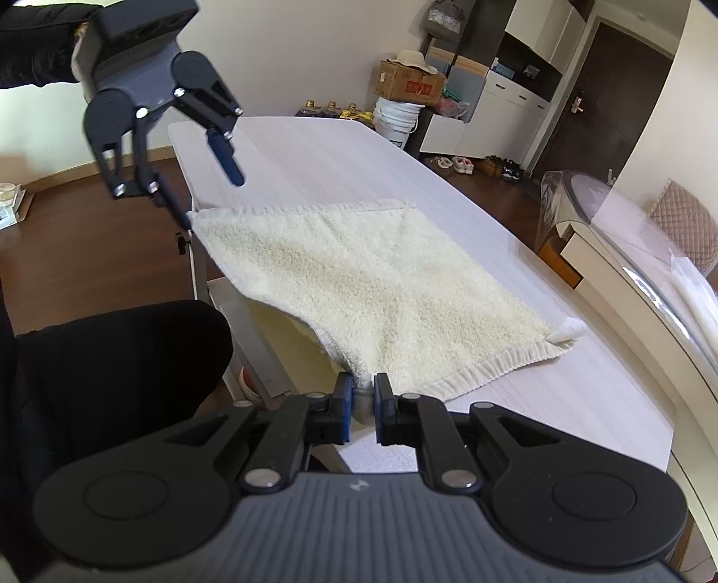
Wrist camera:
depth reading for the spot at pixel 318,248	28.7 centimetres
range offset the spot at pixel 461,244 behind the spot at pixel 282,326	15.1 centimetres
farther target (the spot at pixel 508,136, the spot at pixel 111,219)	The spot at pixel 508,136
depth reading for the spot at pixel 525,50	194.4 centimetres
estimated depth of the spot at pixel 241,78	141.6 centimetres
